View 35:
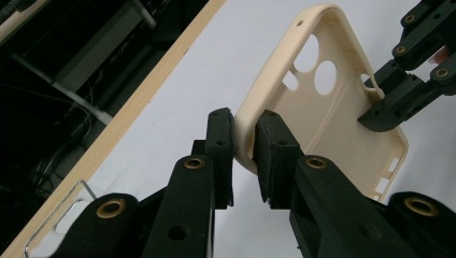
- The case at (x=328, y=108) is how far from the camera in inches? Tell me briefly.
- 6 inches, roughly.
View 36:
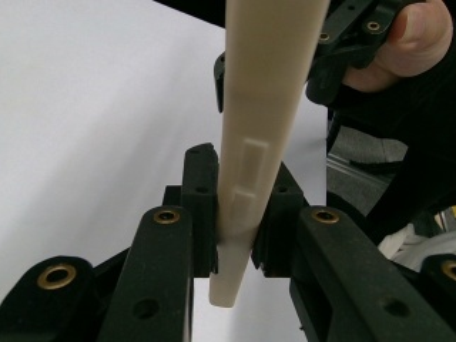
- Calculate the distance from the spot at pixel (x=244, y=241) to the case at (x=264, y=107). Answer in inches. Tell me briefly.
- Roughly 2 inches.
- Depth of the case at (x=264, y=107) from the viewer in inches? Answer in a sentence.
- It's about 2 inches away.
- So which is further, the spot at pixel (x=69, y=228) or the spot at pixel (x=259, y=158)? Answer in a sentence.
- That would be the spot at pixel (x=69, y=228).
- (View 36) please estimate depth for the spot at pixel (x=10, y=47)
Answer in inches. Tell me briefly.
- 12 inches, roughly.
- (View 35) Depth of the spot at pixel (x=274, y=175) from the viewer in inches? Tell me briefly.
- 3 inches.
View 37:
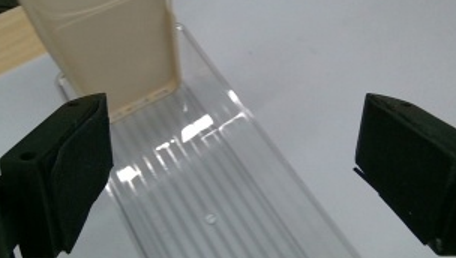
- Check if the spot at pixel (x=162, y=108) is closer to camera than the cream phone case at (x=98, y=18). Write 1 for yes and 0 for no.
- 0
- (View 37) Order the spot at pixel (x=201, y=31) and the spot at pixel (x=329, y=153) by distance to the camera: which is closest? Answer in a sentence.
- The spot at pixel (x=329, y=153) is closer.
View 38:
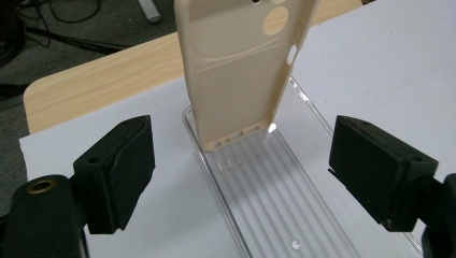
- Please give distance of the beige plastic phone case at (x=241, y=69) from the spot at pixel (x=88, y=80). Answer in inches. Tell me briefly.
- Estimated: 9 inches.
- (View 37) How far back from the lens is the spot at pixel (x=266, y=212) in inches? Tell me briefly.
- Roughly 10 inches.
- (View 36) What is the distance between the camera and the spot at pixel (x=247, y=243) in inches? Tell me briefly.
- Approximately 4 inches.
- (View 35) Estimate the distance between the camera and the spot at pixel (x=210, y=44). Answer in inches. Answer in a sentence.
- Its depth is about 18 inches.
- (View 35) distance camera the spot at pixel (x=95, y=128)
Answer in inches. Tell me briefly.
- Roughly 62 inches from the viewpoint.
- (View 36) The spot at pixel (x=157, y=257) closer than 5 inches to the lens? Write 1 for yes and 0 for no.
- 1
